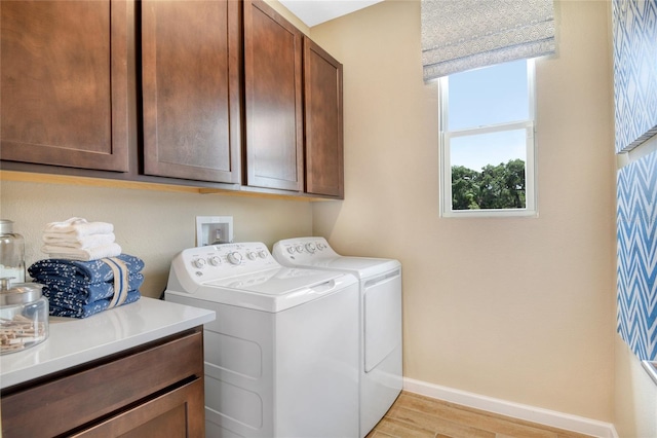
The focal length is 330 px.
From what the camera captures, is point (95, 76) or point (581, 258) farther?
point (581, 258)

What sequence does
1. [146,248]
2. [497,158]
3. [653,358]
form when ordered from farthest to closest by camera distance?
[497,158], [146,248], [653,358]

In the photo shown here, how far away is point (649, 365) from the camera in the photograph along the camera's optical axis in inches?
39.6

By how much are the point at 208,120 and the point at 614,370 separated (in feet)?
7.95

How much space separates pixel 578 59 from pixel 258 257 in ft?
6.91

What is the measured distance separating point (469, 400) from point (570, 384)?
573 millimetres

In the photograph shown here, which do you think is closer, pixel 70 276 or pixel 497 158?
pixel 70 276

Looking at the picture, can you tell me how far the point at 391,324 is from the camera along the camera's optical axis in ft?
6.95

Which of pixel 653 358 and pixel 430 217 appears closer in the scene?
pixel 653 358

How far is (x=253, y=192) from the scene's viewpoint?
1.73 metres

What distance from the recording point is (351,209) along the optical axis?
2525 mm

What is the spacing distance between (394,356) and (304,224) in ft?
3.85

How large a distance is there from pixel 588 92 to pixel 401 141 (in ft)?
3.48

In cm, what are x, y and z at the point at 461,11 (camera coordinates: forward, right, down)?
(207, 84, -131)

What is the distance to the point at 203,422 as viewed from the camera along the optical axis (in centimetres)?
108

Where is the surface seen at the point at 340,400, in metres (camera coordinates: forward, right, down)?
(1.55, 0.06, 0.86)

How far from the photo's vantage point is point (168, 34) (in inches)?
50.0

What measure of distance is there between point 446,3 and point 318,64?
901mm

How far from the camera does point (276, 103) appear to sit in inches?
71.3

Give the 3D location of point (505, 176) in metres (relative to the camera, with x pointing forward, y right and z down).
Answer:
(2.06, 1.12, -0.27)

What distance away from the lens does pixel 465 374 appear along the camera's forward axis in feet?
6.97

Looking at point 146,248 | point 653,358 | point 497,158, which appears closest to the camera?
point 653,358

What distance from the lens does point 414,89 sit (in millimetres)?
2283
